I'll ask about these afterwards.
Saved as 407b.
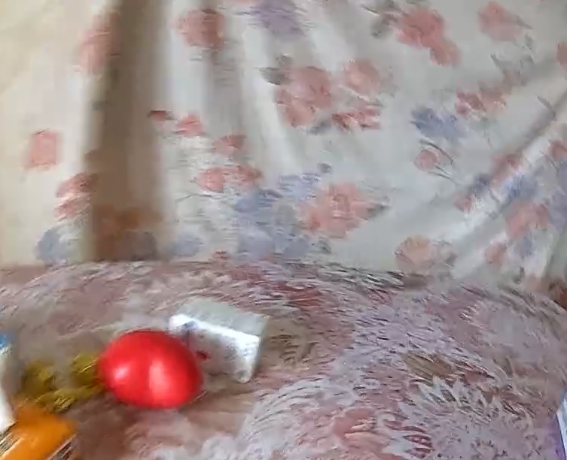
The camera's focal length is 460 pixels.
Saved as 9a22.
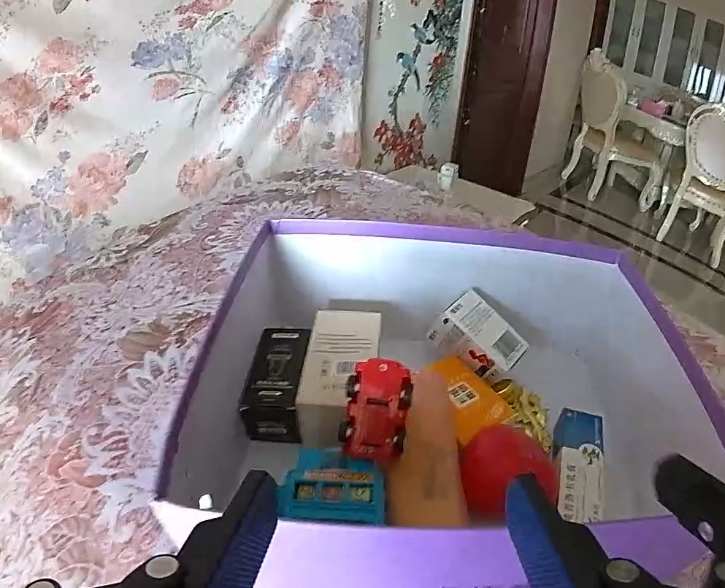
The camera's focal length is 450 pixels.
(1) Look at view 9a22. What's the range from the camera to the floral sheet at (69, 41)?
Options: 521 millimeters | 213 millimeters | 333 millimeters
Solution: 521 millimeters
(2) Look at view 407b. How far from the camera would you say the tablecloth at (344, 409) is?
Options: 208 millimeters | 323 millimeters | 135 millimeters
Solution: 323 millimeters
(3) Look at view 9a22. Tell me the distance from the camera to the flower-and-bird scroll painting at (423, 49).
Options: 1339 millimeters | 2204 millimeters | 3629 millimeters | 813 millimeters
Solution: 1339 millimeters
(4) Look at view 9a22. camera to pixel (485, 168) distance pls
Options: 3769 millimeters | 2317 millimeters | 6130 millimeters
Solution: 2317 millimeters
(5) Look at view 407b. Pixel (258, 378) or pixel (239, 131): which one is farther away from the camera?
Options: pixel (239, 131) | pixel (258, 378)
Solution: pixel (239, 131)
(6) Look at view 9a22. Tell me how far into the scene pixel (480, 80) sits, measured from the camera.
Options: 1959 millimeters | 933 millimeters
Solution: 1959 millimeters
